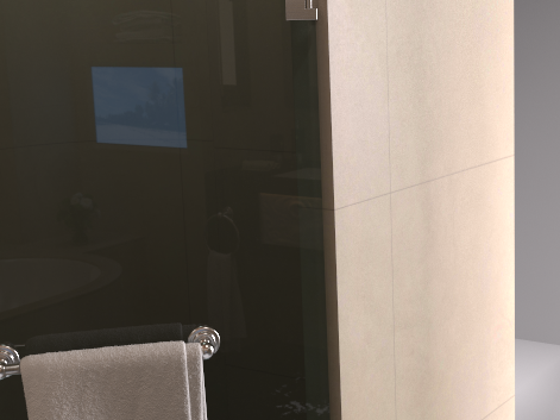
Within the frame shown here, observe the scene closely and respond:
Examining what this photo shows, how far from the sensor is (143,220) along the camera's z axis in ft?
17.1

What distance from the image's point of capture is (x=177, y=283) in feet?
17.1

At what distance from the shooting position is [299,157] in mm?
4938

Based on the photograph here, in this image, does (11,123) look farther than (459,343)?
Yes

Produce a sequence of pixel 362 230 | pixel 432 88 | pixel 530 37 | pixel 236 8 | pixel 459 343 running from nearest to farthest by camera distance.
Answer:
1. pixel 362 230
2. pixel 432 88
3. pixel 459 343
4. pixel 530 37
5. pixel 236 8

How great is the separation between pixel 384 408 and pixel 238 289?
3031 millimetres

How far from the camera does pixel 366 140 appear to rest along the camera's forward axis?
6.72ft

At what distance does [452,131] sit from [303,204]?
8.54ft

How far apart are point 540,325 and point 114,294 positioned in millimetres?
2009

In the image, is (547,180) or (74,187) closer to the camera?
(547,180)

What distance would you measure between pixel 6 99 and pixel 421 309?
3233 mm

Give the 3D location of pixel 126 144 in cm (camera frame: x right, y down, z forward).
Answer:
(-74, -32, 524)

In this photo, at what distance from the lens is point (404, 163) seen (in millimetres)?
2172

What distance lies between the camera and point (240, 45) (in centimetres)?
533

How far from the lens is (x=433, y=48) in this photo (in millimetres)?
2231

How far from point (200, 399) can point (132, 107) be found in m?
3.50

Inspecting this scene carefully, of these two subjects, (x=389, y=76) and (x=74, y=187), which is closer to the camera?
(x=389, y=76)

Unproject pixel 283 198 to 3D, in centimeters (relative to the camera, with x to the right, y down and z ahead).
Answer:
(2, -6, 527)

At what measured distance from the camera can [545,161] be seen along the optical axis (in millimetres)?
4631

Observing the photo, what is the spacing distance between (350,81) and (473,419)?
99 centimetres

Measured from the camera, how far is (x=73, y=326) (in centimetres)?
500

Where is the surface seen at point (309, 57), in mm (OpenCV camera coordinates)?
(142, -720, 4997)

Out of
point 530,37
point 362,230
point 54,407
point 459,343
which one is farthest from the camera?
point 530,37
